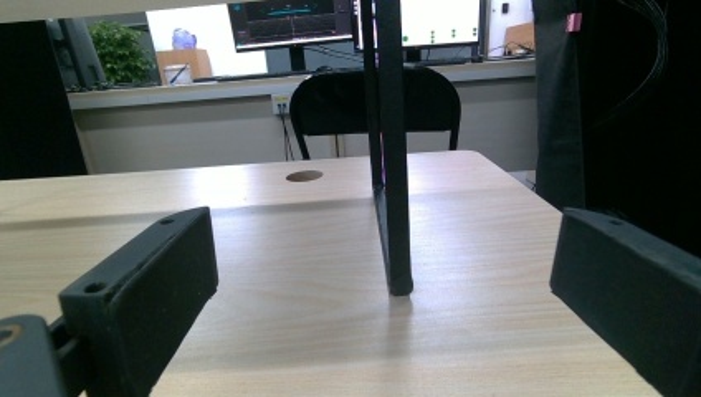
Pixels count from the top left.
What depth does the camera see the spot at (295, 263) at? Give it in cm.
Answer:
Around 26.8 cm.
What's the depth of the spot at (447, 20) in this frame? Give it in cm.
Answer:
Around 165.2 cm.
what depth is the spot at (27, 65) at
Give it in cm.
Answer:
Around 118.2 cm.
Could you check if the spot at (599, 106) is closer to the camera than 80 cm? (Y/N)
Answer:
N.
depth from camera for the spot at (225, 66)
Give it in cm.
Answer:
Around 440.7 cm.
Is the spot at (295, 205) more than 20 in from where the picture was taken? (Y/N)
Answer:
N.
